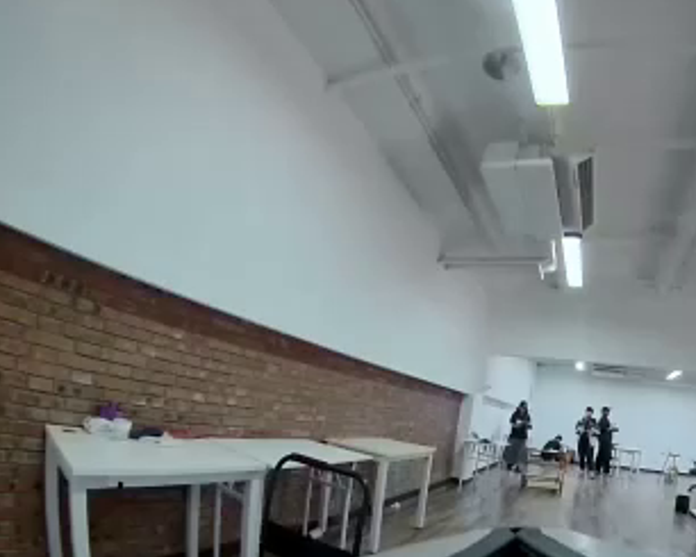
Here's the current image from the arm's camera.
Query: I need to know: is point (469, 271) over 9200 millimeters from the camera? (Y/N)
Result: N
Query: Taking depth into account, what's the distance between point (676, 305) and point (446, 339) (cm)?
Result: It's about 332.2 centimeters.
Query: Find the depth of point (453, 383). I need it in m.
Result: Close to 4.115 meters.
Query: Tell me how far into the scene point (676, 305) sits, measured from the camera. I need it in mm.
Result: 3226 millimeters from the camera.
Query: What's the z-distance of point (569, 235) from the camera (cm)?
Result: Roughly 264.1 centimeters.
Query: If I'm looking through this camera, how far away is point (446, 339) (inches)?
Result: 156.7 inches, roughly.
